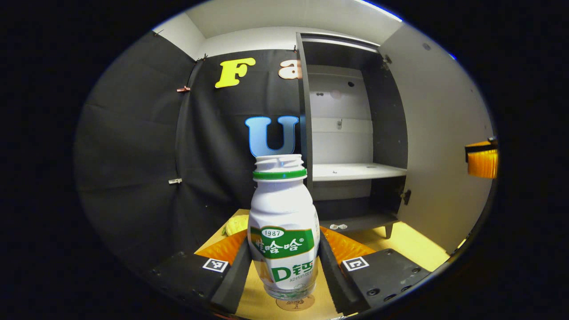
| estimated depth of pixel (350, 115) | 61.4 cm |
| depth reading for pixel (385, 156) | 50.5 cm |
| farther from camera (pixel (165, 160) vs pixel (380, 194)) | pixel (165, 160) |
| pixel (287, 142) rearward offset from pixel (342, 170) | 39.1 cm |
